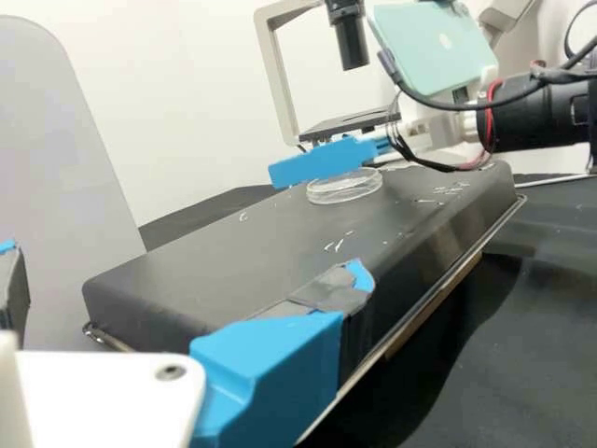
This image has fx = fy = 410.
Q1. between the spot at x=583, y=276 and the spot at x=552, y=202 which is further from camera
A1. The spot at x=552, y=202

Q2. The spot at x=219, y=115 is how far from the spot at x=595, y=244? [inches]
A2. Around 36 in

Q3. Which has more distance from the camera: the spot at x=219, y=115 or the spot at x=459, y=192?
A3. The spot at x=219, y=115

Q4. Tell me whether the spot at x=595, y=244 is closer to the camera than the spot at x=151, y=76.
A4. Yes

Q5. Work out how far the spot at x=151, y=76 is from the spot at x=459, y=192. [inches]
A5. Around 34 in

